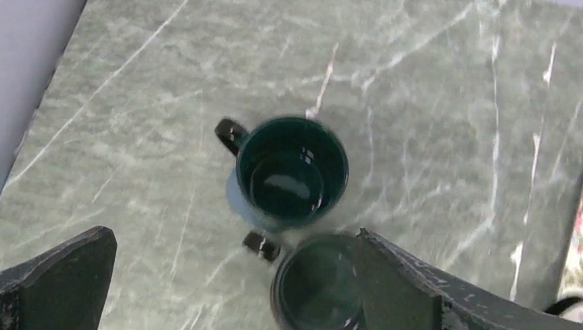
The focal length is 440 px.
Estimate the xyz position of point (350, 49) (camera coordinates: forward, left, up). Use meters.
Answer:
(0.479, -0.062, 0.123)

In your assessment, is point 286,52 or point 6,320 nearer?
point 6,320

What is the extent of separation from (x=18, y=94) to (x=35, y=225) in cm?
14.0

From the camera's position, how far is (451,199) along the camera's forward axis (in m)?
0.44

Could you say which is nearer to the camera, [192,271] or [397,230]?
[192,271]

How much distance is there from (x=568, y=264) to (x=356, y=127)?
0.773 ft

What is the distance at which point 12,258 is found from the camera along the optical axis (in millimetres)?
392

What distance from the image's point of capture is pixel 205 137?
440 mm

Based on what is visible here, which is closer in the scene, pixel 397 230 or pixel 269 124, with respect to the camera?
pixel 269 124

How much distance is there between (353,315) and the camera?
0.39m

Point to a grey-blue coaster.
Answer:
(240, 203)

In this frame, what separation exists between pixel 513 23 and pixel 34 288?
21.23 inches

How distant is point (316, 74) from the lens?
469 millimetres

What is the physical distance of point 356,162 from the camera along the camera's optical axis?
445 millimetres

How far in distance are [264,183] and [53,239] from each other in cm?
21.3

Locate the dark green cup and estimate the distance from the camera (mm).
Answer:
[293,171], 430 mm

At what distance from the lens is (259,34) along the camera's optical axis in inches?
18.77

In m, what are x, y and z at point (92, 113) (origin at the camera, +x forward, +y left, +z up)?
(0.439, 0.208, 0.054)

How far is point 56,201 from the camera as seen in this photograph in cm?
41.1
